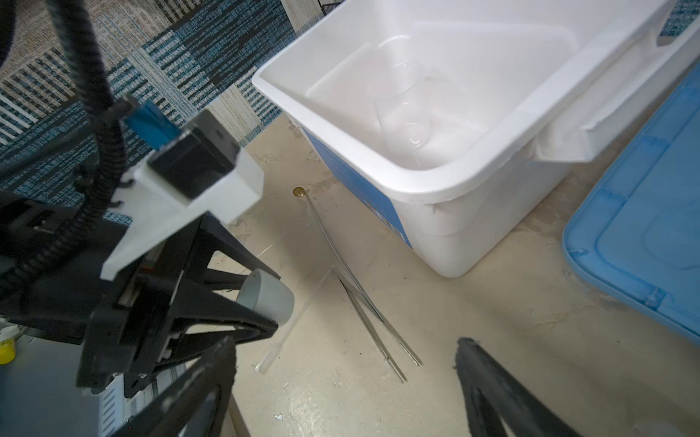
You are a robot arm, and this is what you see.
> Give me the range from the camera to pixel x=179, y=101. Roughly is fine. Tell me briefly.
The camera is 569 mm from pixel x=179, y=101.
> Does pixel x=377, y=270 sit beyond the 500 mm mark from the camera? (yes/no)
no
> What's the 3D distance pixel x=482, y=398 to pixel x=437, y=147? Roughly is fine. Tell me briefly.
About 326 mm, straight-line.
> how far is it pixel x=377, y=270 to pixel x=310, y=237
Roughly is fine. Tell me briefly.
I'd say 119 mm.
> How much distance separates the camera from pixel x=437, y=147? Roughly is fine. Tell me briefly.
Somewhere near 357 mm.
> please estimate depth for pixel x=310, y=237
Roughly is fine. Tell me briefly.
Pixel x=310, y=237 sits about 365 mm away.
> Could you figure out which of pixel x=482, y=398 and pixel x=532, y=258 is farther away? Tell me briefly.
Pixel x=532, y=258 is further.
